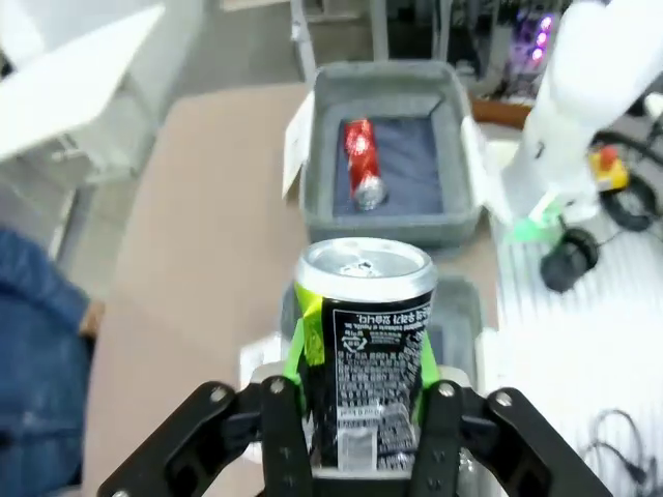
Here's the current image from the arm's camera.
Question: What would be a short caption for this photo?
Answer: Robot gripper lifting a can above gray bins

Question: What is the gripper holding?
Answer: It is holding a black and yellow-green drink can with a silver top.

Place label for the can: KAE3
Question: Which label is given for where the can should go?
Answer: The can should go to the place labeled KAE3.

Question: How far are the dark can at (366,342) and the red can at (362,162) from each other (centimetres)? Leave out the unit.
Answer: 44.3

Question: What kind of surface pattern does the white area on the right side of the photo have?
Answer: Parallel ridges or stripes

